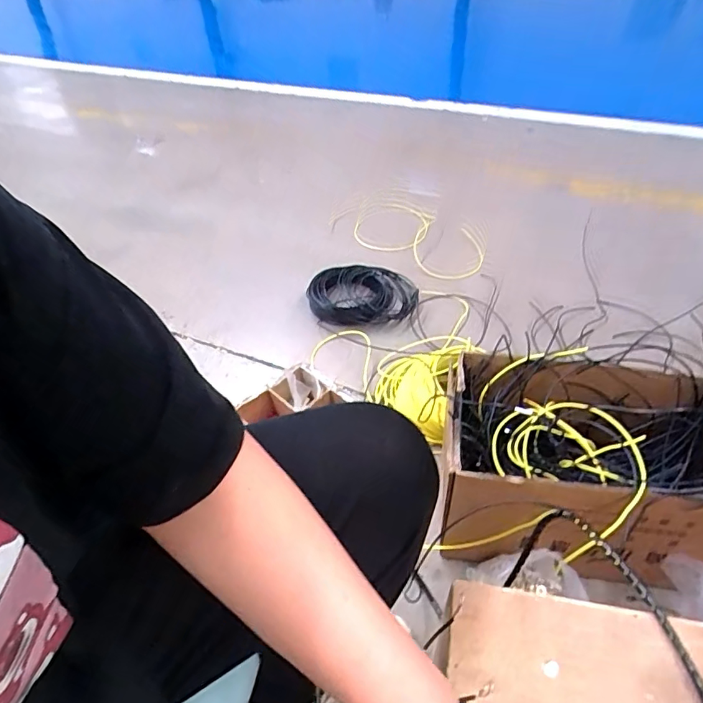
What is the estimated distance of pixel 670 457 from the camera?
0.701m

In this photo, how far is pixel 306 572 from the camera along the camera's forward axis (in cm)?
28.5

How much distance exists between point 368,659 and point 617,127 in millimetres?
2222

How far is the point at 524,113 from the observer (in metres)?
1.989

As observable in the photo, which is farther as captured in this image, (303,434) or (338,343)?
(338,343)

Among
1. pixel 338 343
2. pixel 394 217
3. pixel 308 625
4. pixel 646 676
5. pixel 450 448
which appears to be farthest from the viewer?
pixel 394 217

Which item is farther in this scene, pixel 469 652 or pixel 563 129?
pixel 563 129

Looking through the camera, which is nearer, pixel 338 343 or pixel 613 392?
pixel 613 392

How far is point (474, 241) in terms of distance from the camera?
1.382 m

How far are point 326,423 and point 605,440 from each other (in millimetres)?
474

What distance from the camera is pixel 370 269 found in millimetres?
1209

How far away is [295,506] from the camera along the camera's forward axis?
311mm

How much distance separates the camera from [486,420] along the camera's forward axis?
70.5 cm

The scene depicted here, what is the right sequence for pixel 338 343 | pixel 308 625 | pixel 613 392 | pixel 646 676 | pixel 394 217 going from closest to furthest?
pixel 308 625
pixel 646 676
pixel 613 392
pixel 338 343
pixel 394 217

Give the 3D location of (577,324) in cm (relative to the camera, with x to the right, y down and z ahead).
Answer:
(51.8, -6.2, 111.7)

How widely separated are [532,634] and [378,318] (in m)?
0.755

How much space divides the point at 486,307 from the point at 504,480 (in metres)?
0.665

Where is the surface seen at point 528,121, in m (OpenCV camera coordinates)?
(0.720, -0.937, 1.977)

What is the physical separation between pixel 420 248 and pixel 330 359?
0.466 metres

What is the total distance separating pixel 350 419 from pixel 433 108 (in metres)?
1.995

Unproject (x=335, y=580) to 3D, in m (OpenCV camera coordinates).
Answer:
(-0.010, 0.134, 0.286)

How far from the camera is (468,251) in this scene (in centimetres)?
140.1

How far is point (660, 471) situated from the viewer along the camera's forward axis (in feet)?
2.320
